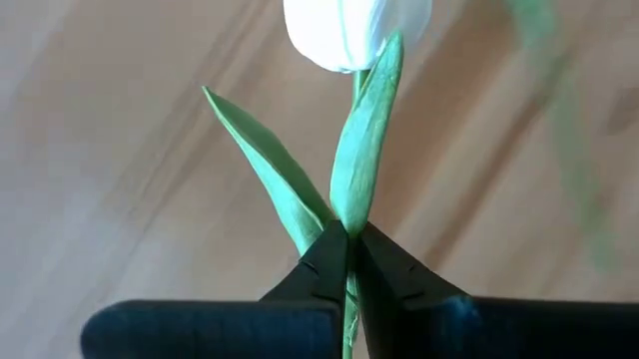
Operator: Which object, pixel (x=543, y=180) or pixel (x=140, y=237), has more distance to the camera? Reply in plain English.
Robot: As for pixel (x=543, y=180) and pixel (x=140, y=237), the farther away is pixel (x=543, y=180).
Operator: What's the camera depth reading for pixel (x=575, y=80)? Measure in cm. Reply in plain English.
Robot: The scene depth at pixel (x=575, y=80) is 20.9 cm.
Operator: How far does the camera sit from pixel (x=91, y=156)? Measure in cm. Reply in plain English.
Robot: The camera is separated from pixel (x=91, y=156) by 13.2 cm.
